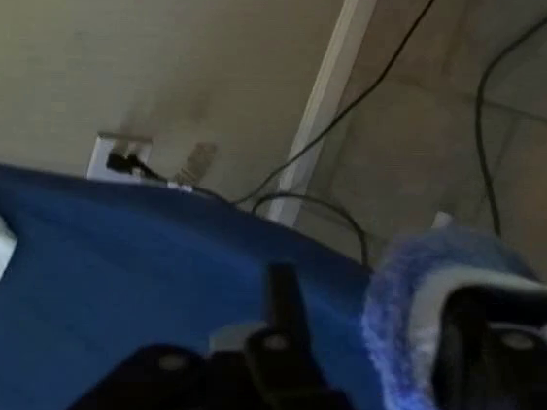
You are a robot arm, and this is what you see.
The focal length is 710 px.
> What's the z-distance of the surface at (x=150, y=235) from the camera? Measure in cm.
Approximately 54.9 centimeters
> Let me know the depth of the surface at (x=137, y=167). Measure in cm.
Approximately 109.3 centimeters
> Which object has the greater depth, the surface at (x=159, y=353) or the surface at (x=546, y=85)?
The surface at (x=546, y=85)
